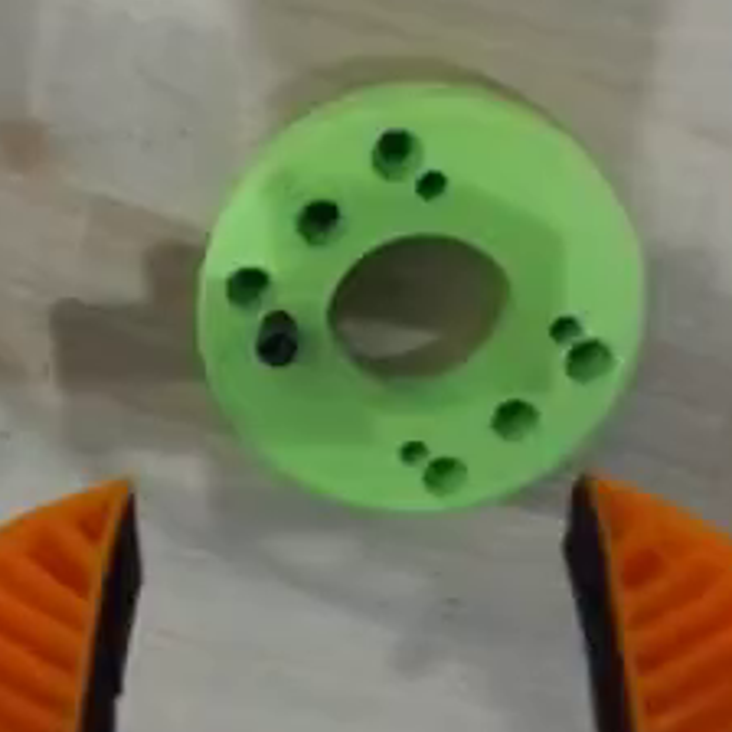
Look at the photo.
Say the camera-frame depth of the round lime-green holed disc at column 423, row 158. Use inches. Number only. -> 8.7
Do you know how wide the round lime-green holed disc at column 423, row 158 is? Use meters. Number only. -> 0.087
